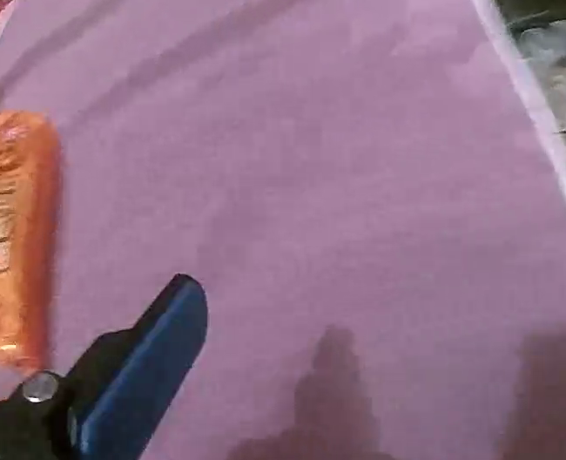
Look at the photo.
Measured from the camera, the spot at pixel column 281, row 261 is 193 millimeters away.
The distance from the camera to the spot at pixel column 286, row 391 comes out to 165 millimeters.
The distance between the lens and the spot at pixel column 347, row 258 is 189 millimeters.
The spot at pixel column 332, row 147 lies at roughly 220 millimeters from the camera.
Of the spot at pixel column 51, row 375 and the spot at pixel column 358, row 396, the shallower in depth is the spot at pixel column 51, row 375.
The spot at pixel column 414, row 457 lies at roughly 144 millimeters from the camera.
